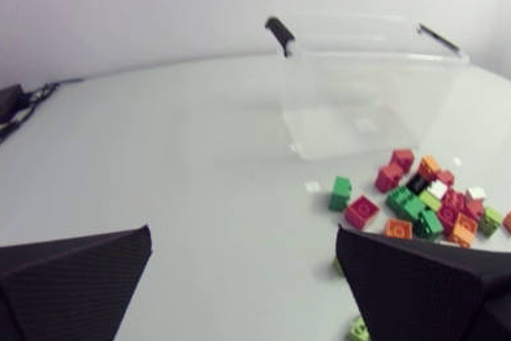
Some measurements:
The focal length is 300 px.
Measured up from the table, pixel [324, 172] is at 0.0 inches.
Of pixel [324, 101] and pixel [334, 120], pixel [324, 101] is higher.
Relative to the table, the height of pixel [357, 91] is 4.9 inches.
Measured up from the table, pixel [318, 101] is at 4.4 inches.
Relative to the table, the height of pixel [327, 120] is 3.1 inches.
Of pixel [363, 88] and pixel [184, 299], pixel [363, 88] is higher.
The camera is 11.8 inches above the table.
